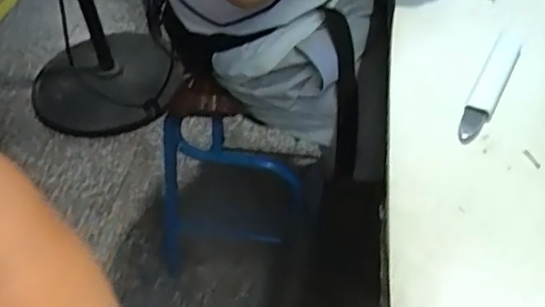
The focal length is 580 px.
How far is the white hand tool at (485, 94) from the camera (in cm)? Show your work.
Edge pixels: (514, 32), (462, 144)
Real span across the view: about 13.6 cm
Apparent span = sqrt((514 - 462)^2 + (144 - 32)^2) = 123 px
Distance from the camera = focal length * real span / apparent span = 580 * 13.6 / 123 = 64.1 cm
